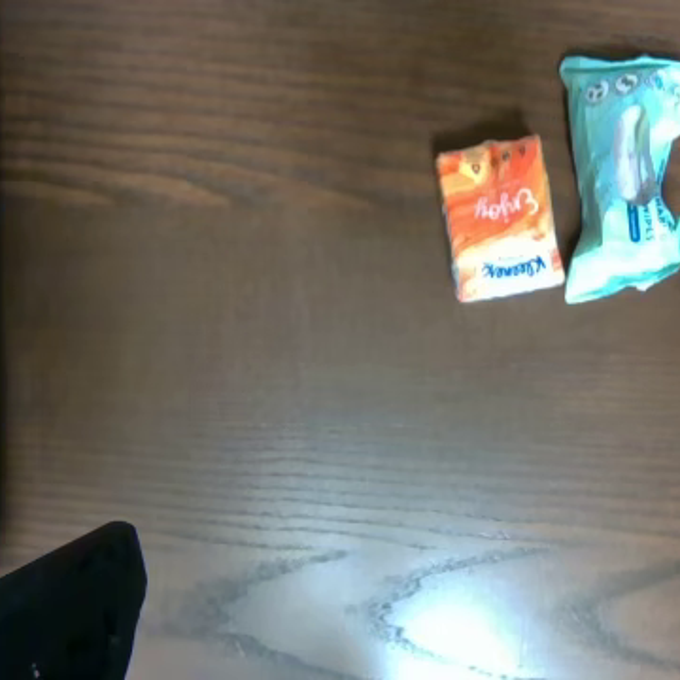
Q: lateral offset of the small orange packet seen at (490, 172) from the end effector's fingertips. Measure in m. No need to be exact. That's 0.03 m to the right.
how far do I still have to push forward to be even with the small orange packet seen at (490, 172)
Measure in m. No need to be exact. Approximately 0.23 m.
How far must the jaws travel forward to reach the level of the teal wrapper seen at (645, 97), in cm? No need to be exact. 23 cm ahead.
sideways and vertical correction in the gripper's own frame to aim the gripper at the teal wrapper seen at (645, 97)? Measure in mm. The alignment correction needed for the teal wrapper seen at (645, 97) in the gripper's own frame is 98 mm to the right and 49 mm up.
